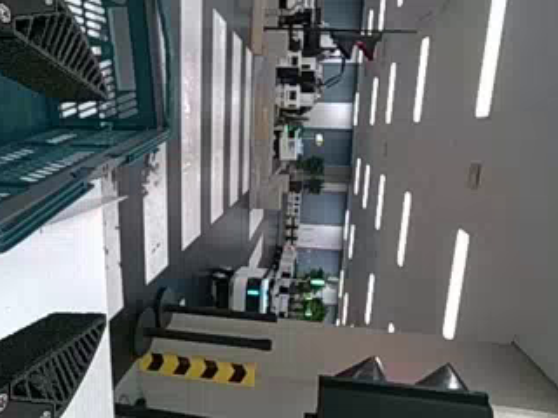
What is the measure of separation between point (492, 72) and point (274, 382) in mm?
3362

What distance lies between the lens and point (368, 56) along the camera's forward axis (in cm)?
595.5

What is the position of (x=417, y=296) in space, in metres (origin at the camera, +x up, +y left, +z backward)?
(-1.225, -1.907, -5.418)

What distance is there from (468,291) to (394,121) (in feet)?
15.092

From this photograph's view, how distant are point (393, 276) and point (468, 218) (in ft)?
10.251

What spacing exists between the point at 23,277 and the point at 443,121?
204.79 inches

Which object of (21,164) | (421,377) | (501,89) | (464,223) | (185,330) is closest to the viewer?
(21,164)

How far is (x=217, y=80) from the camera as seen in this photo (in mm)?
3983

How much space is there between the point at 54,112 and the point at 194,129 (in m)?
2.997

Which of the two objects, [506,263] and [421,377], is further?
[506,263]

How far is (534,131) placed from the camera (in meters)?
2.964

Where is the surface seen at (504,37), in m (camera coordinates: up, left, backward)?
(1.528, -1.992, -3.498)

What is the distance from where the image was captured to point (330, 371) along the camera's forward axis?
252.2 cm

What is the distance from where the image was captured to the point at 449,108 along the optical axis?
4.751 metres

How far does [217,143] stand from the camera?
4.156 m

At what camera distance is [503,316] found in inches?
126.05

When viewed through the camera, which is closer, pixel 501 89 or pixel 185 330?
pixel 185 330

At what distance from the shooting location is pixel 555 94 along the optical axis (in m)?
2.753

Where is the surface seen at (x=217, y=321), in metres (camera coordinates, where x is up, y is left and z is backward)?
(-0.935, 0.519, -3.110)

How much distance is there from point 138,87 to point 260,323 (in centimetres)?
289.9

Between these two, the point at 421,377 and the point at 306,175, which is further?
the point at 306,175

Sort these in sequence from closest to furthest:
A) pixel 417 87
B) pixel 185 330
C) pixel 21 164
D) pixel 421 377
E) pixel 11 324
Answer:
pixel 21 164, pixel 11 324, pixel 421 377, pixel 185 330, pixel 417 87

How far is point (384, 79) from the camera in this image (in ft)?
29.443
